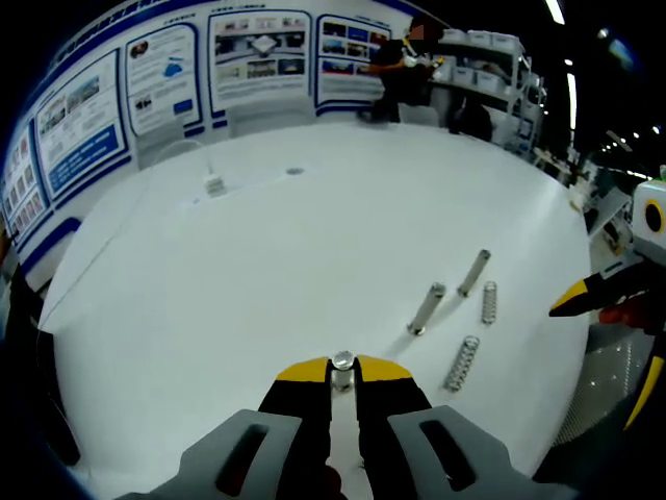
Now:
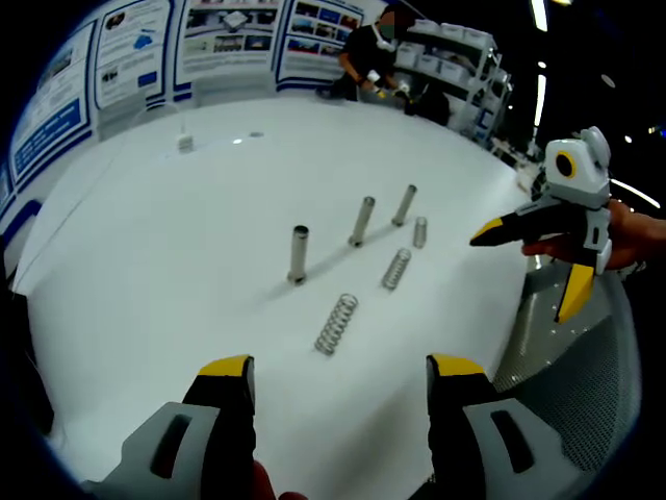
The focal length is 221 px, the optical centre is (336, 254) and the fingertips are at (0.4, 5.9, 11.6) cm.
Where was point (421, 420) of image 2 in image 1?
out of view
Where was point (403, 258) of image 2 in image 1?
[471, 347]
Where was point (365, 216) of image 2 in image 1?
[432, 305]
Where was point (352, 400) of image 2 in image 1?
out of view
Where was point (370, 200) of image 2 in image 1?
[438, 288]
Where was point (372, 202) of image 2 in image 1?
[441, 292]
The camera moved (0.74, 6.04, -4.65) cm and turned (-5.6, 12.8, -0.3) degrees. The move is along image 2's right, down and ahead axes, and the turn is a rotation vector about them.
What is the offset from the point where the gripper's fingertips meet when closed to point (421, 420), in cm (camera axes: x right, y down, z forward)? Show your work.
In image 1: out of view, so can't triangulate
Depth by eye ≈ 12.6 cm
Right of the camera ≈ 6.6 cm
Down from the camera ≈ 12.8 cm
From the fingertips = (right, down, depth) − fingertips = (6.6, 12.8, 12.6) − (0.4, 5.9, 11.6) = (6.2, 6.9, 1.0) cm
Between the fingers? no
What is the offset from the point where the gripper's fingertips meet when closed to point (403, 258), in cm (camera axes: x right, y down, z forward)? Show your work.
In image 1: (471, 347)
Lens distortion: too large to triangulate
Depth by eye ≈ 23.1 cm
Right of the camera ≈ 7.2 cm
Down from the camera ≈ 0.4 cm
From the fingertips = (right, down, depth) − fingertips = (7.2, 0.4, 23.1) − (0.4, 5.9, 11.6) = (6.8, -5.5, 11.5) cm
Between the fingers? no
